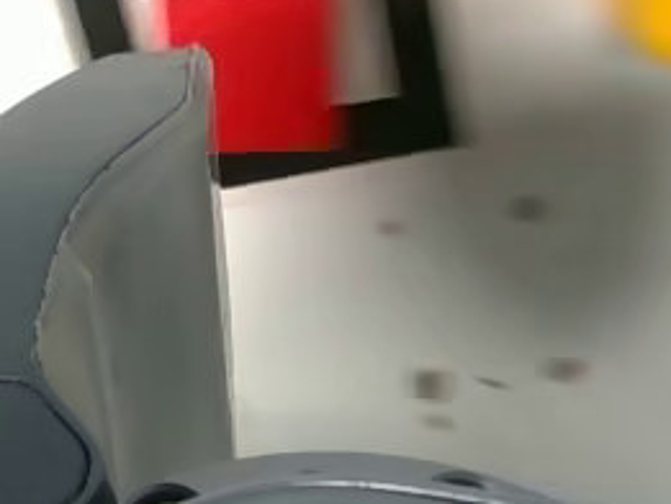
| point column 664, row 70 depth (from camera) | 0.271m. |
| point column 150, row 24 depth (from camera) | 0.261m. |
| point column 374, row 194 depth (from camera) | 0.287m. |
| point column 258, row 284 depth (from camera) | 0.300m. |
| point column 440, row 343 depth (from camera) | 0.312m. |
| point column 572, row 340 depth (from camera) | 0.312m. |
